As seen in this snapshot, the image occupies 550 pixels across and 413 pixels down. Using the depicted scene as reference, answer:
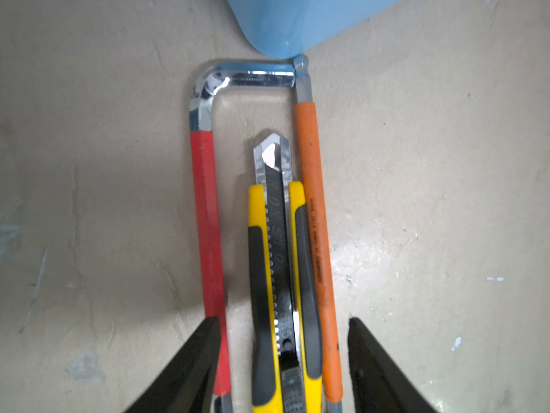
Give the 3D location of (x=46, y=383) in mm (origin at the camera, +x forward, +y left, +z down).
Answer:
(120, 113, 82)

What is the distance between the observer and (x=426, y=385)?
0.158 m

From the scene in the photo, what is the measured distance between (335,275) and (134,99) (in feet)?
0.444

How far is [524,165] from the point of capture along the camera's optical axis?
14.9 centimetres

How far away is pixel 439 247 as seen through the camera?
146 millimetres

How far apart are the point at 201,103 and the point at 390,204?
116 millimetres

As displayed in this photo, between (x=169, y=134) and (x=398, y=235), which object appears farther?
(x=398, y=235)

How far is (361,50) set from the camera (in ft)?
0.400

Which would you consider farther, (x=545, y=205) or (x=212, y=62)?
(x=545, y=205)

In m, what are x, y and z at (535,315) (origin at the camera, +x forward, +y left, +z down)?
(0.167, -0.193, 0.075)

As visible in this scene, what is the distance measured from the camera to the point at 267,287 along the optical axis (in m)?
0.115

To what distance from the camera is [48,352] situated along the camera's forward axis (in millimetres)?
118

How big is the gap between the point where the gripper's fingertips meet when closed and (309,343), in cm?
3.6

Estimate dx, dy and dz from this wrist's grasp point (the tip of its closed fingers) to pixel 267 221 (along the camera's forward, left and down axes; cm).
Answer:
(1.8, 0.6, -4.1)

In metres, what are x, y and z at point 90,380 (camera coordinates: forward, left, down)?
(0.123, 0.094, 0.083)

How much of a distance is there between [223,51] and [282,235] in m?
0.089

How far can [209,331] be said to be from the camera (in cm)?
8.6

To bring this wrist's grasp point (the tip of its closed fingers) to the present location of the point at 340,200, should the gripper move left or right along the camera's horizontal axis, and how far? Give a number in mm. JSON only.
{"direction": "right", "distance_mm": 36}

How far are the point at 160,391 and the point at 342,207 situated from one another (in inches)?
4.23

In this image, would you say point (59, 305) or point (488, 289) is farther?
point (488, 289)

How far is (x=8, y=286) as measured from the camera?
4.40 inches

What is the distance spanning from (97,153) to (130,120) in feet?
0.070

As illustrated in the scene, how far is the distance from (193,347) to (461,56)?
19.5 centimetres

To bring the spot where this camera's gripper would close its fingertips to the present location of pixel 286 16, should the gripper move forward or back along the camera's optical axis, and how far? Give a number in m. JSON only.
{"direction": "back", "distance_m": 0.017}

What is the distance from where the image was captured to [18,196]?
0.353 feet
